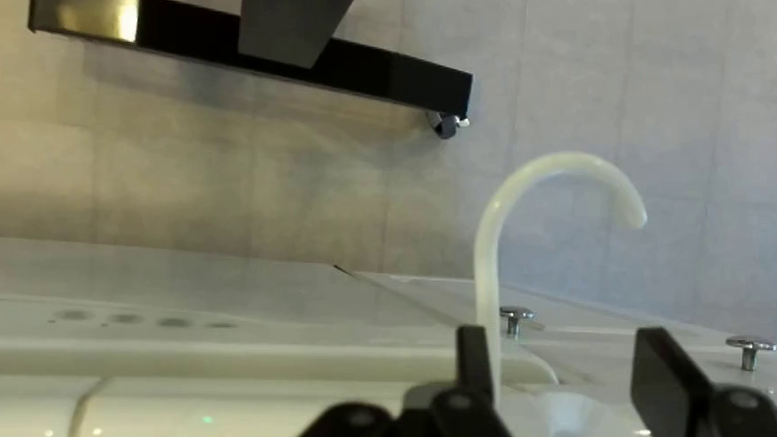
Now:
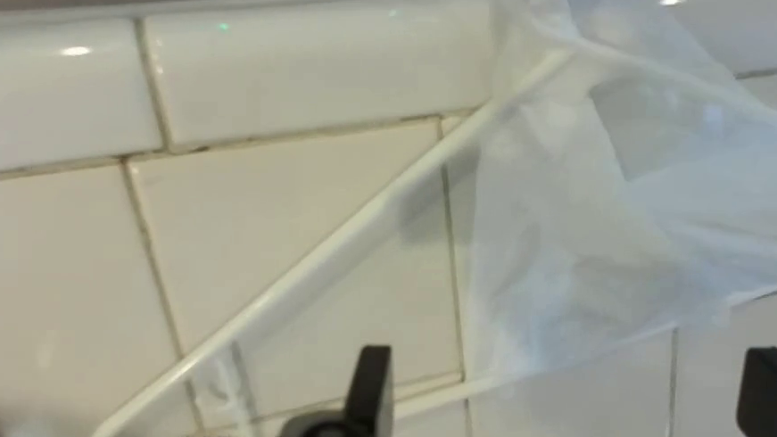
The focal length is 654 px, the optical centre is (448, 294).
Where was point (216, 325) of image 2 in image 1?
out of view
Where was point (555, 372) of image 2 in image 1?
out of view
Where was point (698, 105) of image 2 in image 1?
out of view
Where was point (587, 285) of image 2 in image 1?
out of view
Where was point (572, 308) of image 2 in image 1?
out of view
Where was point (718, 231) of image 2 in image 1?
out of view
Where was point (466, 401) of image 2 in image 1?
out of view
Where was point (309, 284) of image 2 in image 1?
out of view
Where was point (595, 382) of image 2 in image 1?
out of view
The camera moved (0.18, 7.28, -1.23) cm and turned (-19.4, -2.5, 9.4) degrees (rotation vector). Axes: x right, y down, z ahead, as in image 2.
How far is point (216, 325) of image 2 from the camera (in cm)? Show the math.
In image 1: out of view, so can't triangulate
Estimated depth ≈ 25.1 cm
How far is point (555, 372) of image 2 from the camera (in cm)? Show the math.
In image 1: out of view, so can't triangulate
Estimated depth ≈ 31.1 cm
